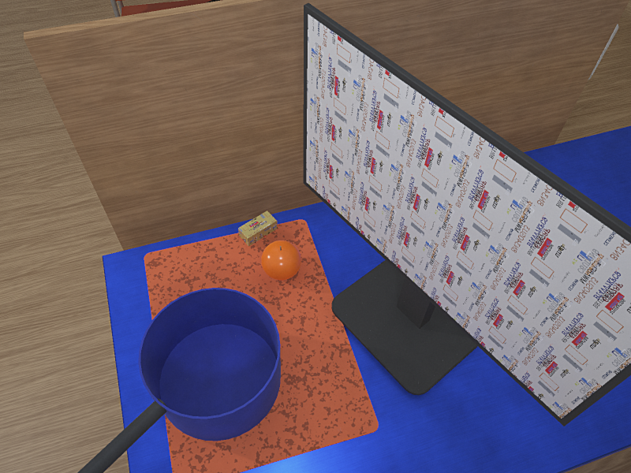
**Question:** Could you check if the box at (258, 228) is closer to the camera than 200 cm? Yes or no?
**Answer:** Yes

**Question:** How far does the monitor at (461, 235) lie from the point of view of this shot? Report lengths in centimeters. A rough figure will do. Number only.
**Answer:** 67

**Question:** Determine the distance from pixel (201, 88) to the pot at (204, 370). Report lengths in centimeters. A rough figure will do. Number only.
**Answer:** 54

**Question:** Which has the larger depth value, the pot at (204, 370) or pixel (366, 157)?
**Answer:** pot at (204, 370)

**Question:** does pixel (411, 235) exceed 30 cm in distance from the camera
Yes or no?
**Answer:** Yes

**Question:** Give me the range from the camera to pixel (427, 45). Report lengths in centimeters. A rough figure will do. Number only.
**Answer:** 115

